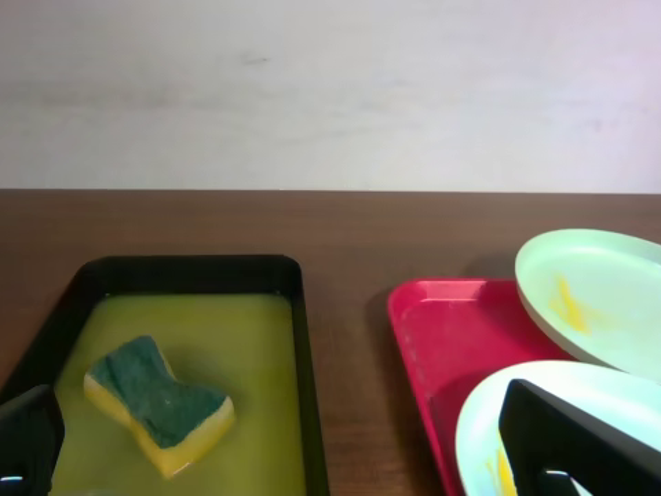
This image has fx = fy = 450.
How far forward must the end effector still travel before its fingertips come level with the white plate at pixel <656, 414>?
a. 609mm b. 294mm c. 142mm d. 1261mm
c

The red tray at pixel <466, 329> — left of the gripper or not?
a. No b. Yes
a

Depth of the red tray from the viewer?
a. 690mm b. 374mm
b

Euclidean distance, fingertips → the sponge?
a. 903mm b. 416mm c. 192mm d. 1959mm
c

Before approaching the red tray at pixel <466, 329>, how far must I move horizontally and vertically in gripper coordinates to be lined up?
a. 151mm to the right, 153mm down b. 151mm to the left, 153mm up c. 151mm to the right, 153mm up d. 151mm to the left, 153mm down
a

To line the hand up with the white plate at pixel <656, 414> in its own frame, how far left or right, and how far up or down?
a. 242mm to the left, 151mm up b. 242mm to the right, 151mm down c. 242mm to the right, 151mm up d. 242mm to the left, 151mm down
b

